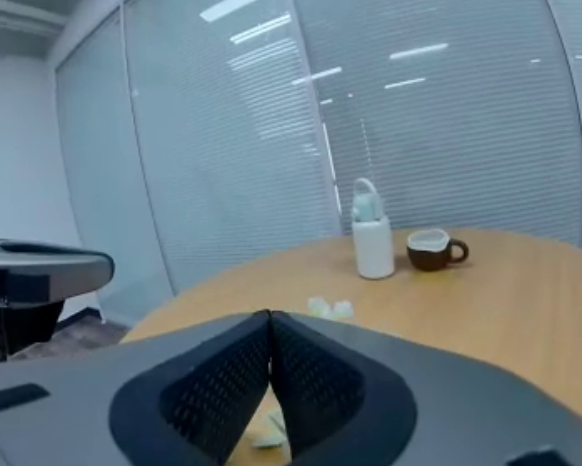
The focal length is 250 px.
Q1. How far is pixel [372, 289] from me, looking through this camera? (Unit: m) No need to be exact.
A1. 0.52m

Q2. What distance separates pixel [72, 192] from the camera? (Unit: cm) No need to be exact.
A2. 164cm

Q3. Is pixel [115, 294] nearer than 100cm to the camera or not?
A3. no

